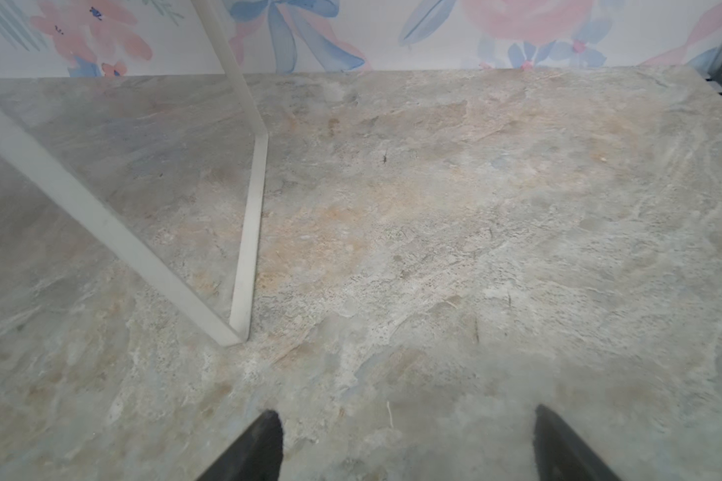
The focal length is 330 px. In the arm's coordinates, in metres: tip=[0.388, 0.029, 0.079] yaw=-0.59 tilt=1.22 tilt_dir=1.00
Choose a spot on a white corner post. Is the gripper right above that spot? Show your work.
White corner post: at (240, 314)
Going straight down, the gripper lands at: (413, 478)
Error right in the image: about -0.101 m
Error up in the image: about 0.079 m
Image right, in the arm's axes = (cos(yaw), sin(yaw)) = (cos(-0.59), sin(-0.59)) = (0.831, -0.556)
Image up, in the arm's axes = (-sin(yaw), cos(yaw)) = (0.556, 0.831)
Move = error right * image right + error up * image up = -0.101 * (0.831, -0.556) + 0.079 * (0.556, 0.831) = (-0.040, 0.122) m
New position = tip + move = (0.388, 0.029) + (-0.040, 0.122) = (0.348, 0.151) m
Distance to move = sqrt((-0.040)^2 + 0.122^2) = 0.128 m
Lined up (within 0.02 m)? 0.128 >= 0.02, so no
